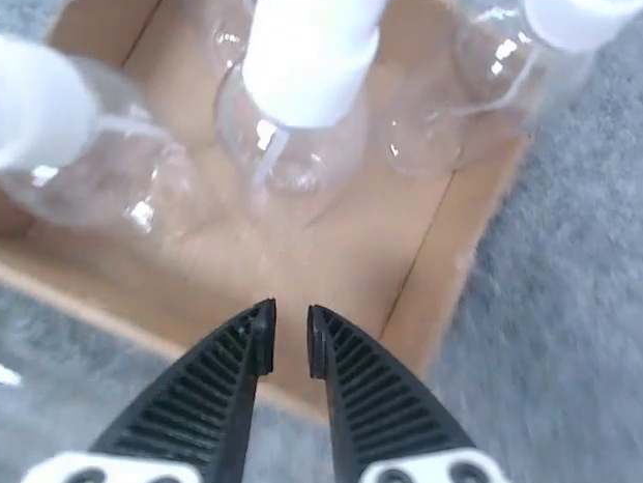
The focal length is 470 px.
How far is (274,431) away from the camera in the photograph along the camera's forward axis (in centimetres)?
19.7

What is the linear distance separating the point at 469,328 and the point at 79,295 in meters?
0.16

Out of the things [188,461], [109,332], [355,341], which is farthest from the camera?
[109,332]

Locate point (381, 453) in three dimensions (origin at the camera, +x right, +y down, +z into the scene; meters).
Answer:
(0.011, 0.038, 0.083)

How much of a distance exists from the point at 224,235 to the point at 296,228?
3.2 centimetres

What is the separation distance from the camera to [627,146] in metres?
0.22

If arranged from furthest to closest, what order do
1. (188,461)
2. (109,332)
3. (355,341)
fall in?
(109,332), (355,341), (188,461)

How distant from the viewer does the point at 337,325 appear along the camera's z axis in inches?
4.94

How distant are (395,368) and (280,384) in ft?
0.23

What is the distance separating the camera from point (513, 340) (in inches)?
8.21

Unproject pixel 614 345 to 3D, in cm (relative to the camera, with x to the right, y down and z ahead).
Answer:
(13.4, 4.8, 21.3)

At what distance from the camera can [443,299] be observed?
0.17 m

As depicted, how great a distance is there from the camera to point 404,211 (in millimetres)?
212

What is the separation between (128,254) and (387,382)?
14.3cm

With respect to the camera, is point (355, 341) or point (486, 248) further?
point (486, 248)

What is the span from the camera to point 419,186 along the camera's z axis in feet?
0.71

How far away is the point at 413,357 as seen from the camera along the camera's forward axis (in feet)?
0.55

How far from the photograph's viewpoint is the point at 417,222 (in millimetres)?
212

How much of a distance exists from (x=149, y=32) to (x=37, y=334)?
0.455 feet

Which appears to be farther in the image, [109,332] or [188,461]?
[109,332]

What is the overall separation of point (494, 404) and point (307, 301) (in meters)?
0.09

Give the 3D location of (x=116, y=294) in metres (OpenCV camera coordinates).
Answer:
(-0.081, 0.021, 0.188)

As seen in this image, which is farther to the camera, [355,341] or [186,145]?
[186,145]
